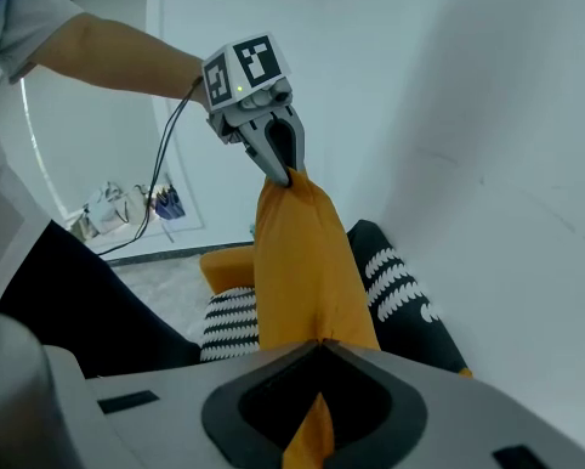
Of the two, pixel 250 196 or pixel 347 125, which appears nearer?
pixel 347 125

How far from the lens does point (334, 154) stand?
3.272 ft

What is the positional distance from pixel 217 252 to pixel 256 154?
571mm

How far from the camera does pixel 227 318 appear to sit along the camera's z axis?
2.114 feet

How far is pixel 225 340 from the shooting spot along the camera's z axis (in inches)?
22.72

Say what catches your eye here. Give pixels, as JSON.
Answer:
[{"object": "cloth", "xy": [299, 261]}]

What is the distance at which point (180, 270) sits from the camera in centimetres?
139.3

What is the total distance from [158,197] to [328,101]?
1.332 meters

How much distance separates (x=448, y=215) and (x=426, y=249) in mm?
106

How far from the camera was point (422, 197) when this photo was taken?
14.19 inches

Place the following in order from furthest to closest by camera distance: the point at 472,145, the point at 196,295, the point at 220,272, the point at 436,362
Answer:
the point at 196,295 → the point at 220,272 → the point at 436,362 → the point at 472,145

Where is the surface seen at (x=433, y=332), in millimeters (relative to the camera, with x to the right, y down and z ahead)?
(297, 208, 286)

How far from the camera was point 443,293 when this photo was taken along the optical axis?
305 millimetres

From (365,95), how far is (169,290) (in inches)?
64.83

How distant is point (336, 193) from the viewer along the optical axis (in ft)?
3.445

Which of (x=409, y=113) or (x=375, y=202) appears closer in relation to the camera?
(x=409, y=113)

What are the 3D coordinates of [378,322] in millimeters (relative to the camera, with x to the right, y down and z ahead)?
(230, 242, 431)

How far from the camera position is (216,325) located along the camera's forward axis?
0.634m
